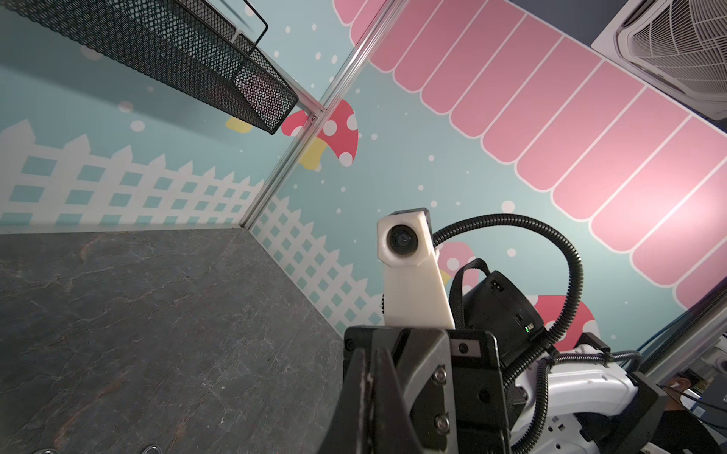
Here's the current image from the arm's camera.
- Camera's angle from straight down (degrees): 78
